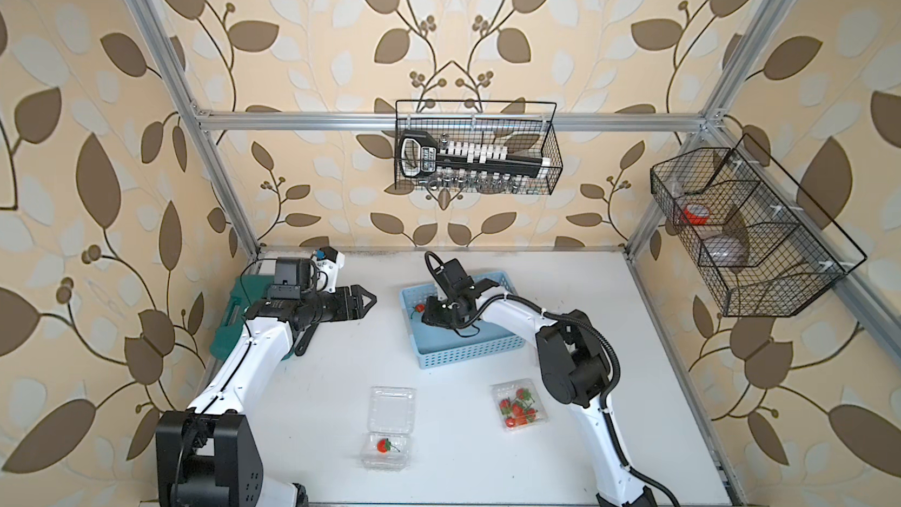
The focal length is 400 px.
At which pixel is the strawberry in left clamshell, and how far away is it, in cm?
(384, 445), 84.1 cm
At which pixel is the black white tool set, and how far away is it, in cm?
(421, 155), 86.0 cm
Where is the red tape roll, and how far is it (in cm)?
(687, 217), 83.7 cm
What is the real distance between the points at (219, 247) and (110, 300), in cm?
45.1
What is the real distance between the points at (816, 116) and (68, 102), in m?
1.243
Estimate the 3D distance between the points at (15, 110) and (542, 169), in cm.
87.3
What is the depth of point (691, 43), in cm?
82.9
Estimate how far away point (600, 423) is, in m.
0.631
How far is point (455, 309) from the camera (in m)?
0.803
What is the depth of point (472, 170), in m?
0.883
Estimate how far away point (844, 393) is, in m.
0.650
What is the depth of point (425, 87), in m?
0.899
